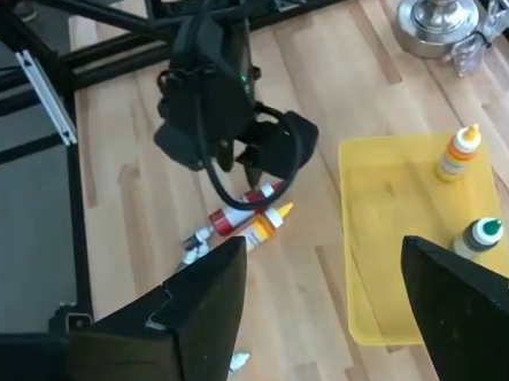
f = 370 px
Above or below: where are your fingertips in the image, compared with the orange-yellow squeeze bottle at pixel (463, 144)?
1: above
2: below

2

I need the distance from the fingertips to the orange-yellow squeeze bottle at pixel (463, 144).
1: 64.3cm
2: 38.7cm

2

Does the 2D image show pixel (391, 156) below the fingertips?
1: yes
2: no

2

